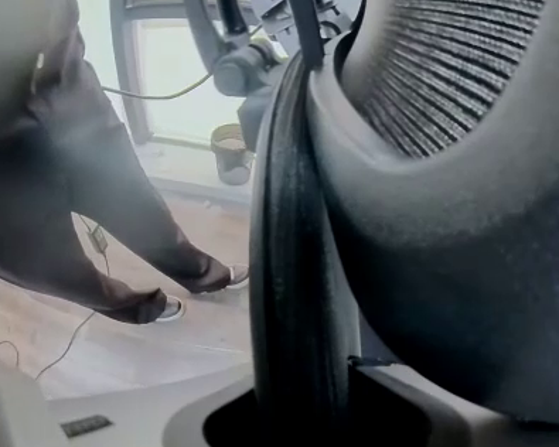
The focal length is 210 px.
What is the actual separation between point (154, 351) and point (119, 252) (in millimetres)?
599

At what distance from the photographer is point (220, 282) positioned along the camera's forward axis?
96.7 cm

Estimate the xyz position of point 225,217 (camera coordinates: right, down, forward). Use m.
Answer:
(-0.330, -0.042, 1.324)

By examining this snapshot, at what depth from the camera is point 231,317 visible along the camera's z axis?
1.004 meters

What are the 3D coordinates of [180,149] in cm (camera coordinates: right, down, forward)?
(-66.7, -50.1, 139.4)

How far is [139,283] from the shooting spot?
3.387 feet

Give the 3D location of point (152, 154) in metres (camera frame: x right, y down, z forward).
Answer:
(-0.840, -0.460, 1.335)

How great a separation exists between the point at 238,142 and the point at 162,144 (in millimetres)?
580

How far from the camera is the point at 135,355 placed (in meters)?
0.810

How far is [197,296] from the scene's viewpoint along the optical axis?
41.17 inches

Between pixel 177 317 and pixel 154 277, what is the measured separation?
10.22 inches

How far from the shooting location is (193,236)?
3.973 feet

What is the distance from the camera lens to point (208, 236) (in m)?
1.228

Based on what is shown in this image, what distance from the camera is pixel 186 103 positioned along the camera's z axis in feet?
4.056

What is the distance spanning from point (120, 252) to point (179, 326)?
0.561 metres

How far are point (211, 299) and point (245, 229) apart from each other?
0.453 metres

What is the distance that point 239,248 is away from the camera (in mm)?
1226
